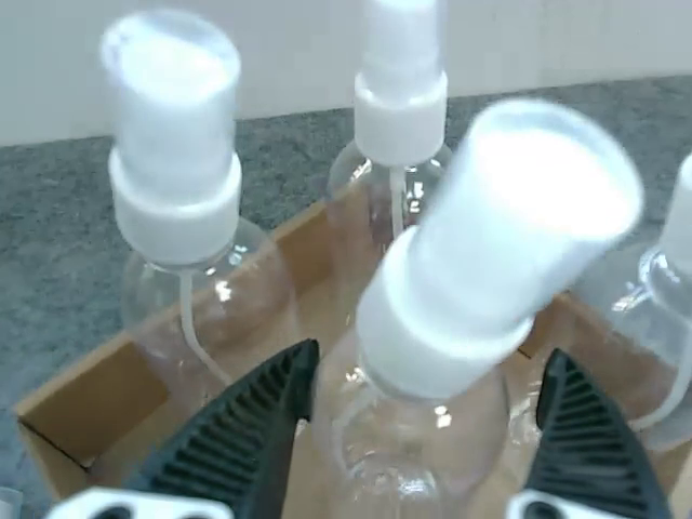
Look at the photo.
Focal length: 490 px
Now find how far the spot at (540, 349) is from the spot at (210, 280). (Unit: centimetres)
Somewhere around 13.8 centimetres.
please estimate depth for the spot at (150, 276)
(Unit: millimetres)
104 millimetres or so.
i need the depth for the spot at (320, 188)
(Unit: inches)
10.6 inches or so.
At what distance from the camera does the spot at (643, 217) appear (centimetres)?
About 24.8 centimetres.
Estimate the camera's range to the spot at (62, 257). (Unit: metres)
0.243 metres, roughly.
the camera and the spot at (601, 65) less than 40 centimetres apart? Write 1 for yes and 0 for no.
1
